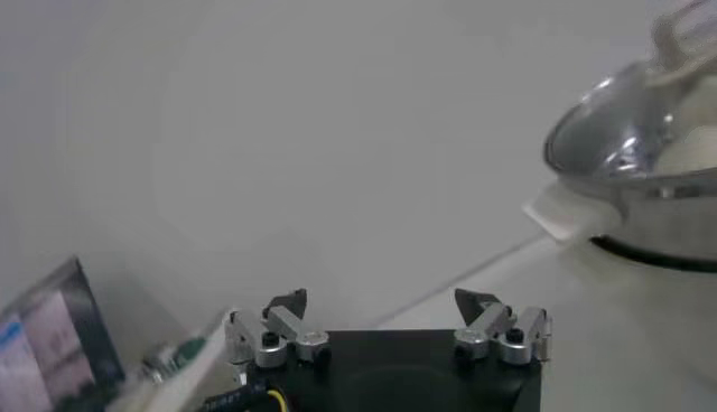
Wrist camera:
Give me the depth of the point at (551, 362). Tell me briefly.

Approximately 0.41 metres.

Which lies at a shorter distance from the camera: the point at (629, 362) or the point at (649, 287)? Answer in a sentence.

That would be the point at (649, 287).

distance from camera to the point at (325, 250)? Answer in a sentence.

The camera is 0.70 metres from the point at (325, 250).

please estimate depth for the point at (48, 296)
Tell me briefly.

Close to 0.75 metres.

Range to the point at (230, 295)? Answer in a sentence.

The depth is 0.77 metres.

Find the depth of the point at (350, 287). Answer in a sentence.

That's 0.73 metres.

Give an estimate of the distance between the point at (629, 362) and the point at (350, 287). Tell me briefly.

Around 0.47 metres.

